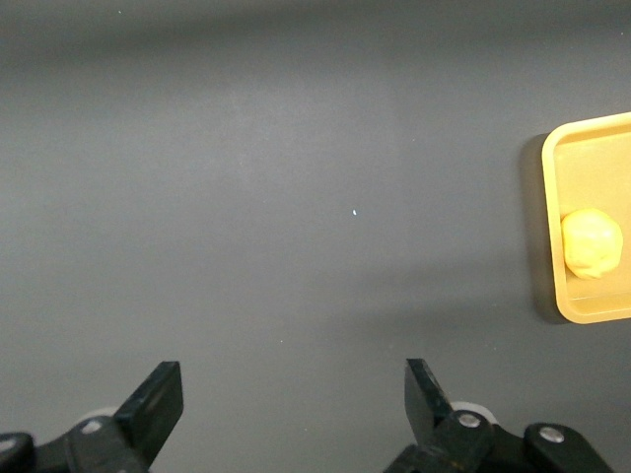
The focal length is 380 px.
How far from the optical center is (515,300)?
1.739 ft

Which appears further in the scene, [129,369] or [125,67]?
[129,369]

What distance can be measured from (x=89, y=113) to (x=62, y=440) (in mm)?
546

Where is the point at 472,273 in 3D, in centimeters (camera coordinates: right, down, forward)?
(21.4, 4.5, 52.8)

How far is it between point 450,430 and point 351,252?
1.423 ft

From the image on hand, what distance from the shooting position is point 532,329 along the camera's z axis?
0.534 meters

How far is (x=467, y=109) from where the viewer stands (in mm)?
501

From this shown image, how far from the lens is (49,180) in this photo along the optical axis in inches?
21.46

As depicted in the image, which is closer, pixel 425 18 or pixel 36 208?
pixel 425 18

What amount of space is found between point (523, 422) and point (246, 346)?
418mm

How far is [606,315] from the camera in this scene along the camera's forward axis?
503 millimetres

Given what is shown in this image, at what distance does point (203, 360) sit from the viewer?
22.31 inches

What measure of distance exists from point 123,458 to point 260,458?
576 mm

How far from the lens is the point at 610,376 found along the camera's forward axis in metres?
0.536

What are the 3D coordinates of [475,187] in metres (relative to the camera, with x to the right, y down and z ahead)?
(0.212, -0.072, 0.513)

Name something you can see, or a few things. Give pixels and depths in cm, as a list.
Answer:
- potato (592, 244): 46.3 cm

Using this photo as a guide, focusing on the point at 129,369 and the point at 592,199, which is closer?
the point at 592,199

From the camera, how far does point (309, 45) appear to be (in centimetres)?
50.2
